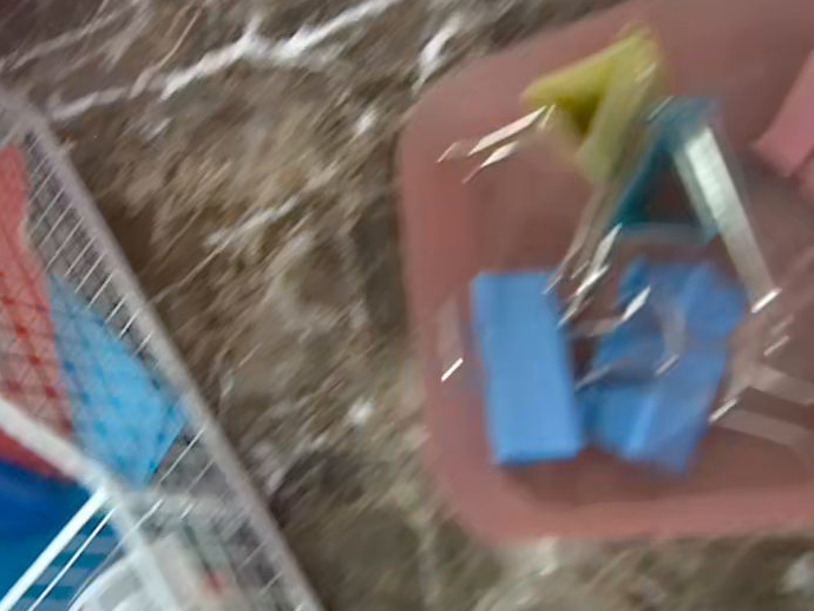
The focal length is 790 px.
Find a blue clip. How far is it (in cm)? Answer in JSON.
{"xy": [532, 419], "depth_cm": 22.2}
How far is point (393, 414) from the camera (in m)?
0.278
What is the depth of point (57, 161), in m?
0.403
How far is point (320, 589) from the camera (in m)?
0.276
